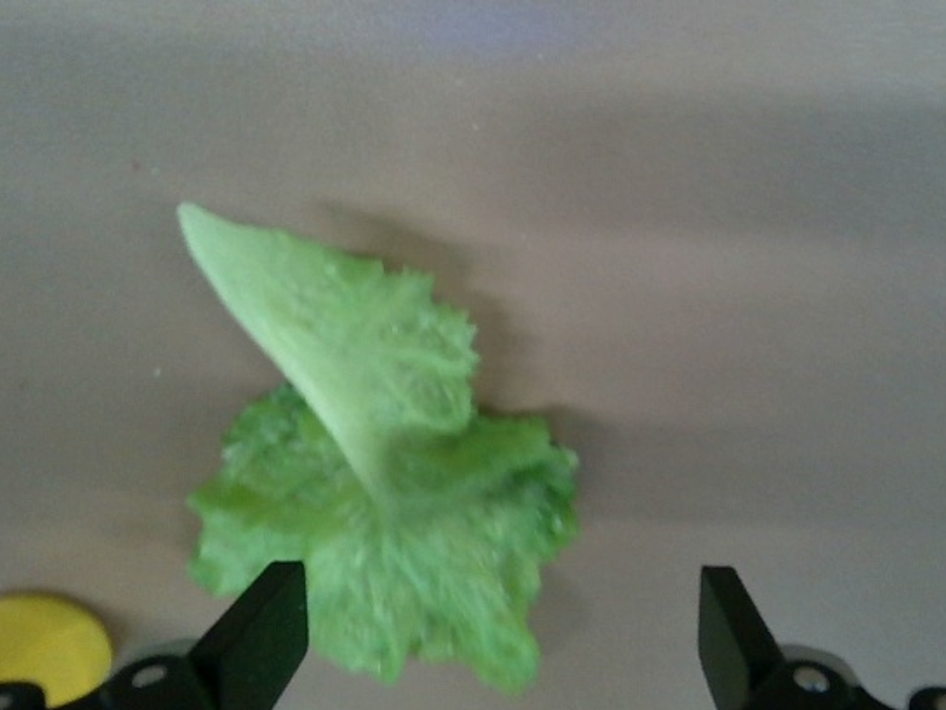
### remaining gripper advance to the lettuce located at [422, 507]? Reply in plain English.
About 2.3 cm, forward only.

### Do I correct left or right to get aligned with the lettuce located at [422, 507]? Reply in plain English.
Left for the lettuce located at [422, 507].

